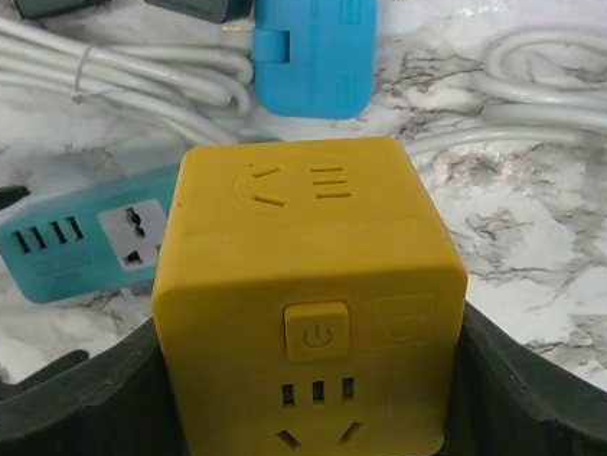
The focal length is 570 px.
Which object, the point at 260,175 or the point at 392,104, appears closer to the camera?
the point at 260,175

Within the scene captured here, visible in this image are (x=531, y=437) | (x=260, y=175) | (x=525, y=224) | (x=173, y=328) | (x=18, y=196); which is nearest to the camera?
(x=531, y=437)

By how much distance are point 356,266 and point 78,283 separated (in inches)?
9.63

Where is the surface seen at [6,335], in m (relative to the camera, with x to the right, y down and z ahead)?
(-0.186, 0.068, 0.369)

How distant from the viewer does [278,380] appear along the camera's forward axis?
11.4cm

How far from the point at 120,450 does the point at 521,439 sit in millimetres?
62

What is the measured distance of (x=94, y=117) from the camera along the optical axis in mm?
306

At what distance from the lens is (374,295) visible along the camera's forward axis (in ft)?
0.34

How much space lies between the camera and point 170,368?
0.11 metres

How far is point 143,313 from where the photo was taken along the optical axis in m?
0.35

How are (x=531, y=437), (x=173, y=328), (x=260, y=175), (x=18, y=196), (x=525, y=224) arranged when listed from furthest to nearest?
1. (x=525, y=224)
2. (x=18, y=196)
3. (x=260, y=175)
4. (x=173, y=328)
5. (x=531, y=437)

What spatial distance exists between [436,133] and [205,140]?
11.6cm

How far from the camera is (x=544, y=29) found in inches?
10.20

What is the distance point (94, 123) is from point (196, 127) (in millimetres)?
63

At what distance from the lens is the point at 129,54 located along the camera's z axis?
0.859 feet

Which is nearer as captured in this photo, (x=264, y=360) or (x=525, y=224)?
(x=264, y=360)

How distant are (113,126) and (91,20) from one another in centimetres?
5.2

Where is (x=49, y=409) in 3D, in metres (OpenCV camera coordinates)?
(-0.035, 0.025, 0.081)

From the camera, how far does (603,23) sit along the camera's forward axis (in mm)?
257

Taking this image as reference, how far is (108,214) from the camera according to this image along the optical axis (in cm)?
29.1

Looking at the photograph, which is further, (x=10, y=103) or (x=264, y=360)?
(x=10, y=103)

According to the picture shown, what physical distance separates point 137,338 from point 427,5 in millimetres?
216

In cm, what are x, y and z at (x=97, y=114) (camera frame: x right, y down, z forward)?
(-10.7, -5.9, 30.5)
